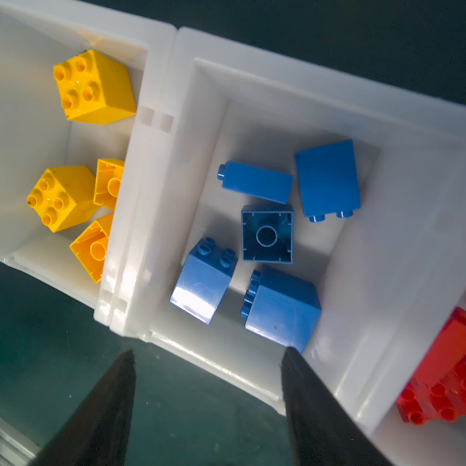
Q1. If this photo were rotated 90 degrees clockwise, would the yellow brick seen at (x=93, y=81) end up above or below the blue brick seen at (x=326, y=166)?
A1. Above.

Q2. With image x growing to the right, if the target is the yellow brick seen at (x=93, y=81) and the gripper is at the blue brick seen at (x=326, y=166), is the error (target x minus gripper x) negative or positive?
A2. Negative.

